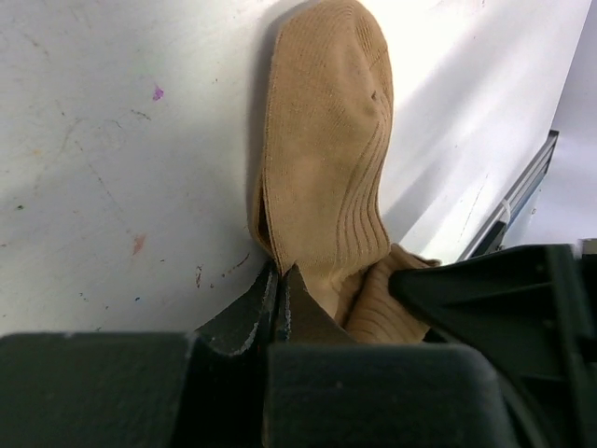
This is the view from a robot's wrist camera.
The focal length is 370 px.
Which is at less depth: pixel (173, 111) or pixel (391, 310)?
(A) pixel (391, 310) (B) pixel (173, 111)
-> B
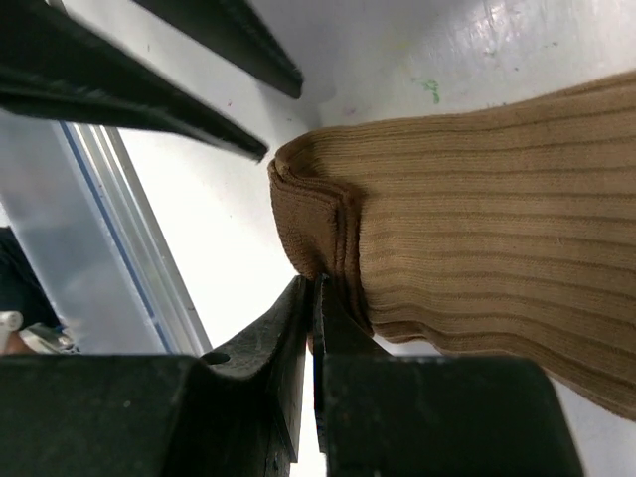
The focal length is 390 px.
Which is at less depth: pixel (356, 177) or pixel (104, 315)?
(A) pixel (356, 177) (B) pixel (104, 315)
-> A
